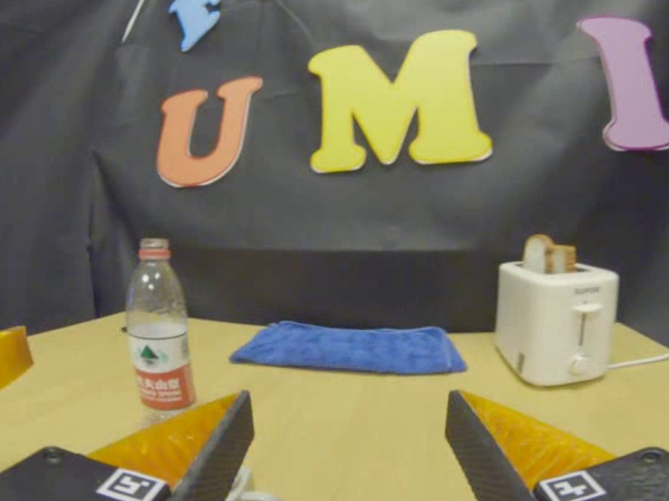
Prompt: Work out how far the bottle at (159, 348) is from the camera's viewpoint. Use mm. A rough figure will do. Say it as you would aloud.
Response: Three hundred twenty-two millimetres

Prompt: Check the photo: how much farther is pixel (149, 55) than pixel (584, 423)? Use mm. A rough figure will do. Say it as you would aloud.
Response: Seven hundred twenty-two millimetres

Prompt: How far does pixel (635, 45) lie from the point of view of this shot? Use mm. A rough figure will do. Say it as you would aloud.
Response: Four hundred thirteen millimetres

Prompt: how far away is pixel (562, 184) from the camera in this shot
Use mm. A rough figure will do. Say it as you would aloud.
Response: Five hundred thirty-two millimetres

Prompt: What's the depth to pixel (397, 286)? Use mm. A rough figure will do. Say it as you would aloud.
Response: Six hundred eighty-nine millimetres

